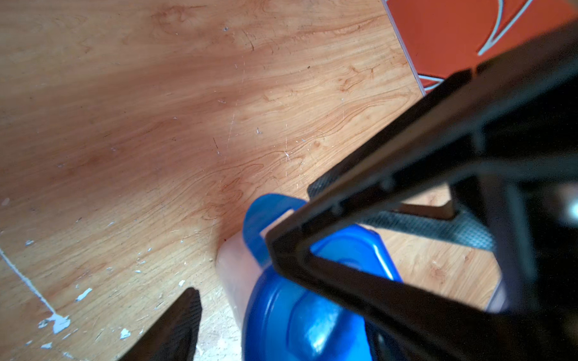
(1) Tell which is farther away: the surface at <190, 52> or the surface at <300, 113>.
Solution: surface at <300, 113>
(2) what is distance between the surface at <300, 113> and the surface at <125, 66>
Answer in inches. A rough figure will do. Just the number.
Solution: 7
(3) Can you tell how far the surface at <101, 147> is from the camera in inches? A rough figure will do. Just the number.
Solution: 7
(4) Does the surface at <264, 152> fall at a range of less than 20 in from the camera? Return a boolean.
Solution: true
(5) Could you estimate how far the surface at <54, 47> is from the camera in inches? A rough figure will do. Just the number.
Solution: 7
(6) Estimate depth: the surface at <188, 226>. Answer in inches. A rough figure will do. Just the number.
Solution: 8
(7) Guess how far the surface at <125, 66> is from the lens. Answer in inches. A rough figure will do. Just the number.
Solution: 8
